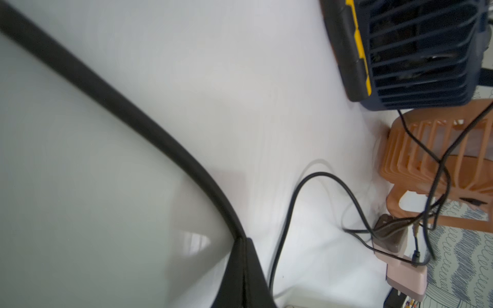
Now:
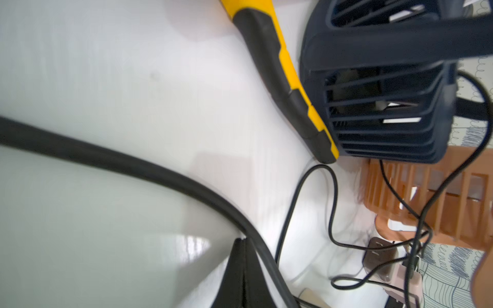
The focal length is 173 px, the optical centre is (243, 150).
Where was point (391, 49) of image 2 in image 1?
out of view
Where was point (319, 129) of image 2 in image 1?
[360, 56]
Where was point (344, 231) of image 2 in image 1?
[360, 189]
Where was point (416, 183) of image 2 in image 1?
[435, 140]
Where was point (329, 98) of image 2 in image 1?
[370, 33]
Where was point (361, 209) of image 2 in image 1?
[376, 178]
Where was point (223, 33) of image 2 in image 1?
out of view
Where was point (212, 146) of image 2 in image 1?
[278, 30]
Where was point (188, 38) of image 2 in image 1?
out of view
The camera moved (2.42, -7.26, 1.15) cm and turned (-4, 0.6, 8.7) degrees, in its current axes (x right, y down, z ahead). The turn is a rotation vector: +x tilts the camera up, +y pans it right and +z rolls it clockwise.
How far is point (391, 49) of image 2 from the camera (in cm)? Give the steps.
Match in image 1: out of view, so can't triangulate
Estimated depth ~ 7.4 cm
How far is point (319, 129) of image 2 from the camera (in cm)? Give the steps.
Match in image 1: (360, 56)
Lens distortion: small, but non-square pixels can throw off triangulation
Estimated depth ~ 11.1 cm
